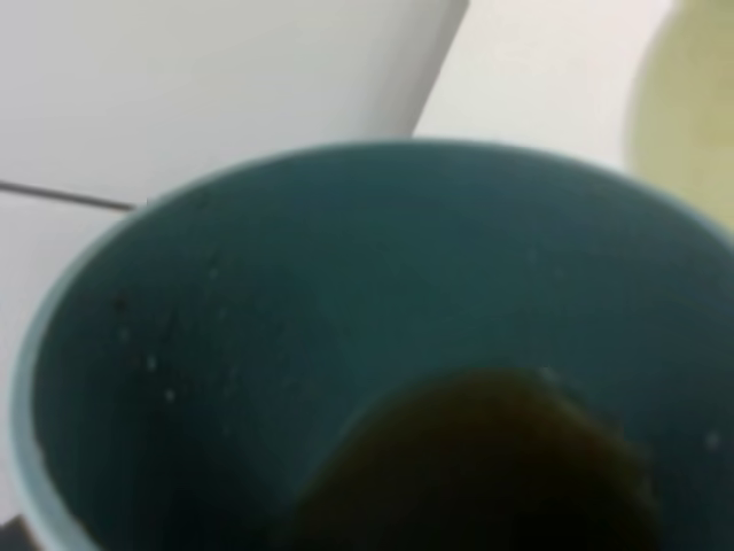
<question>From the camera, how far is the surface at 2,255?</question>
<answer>The depth of the surface at 2,255 is 27.8 cm.</answer>
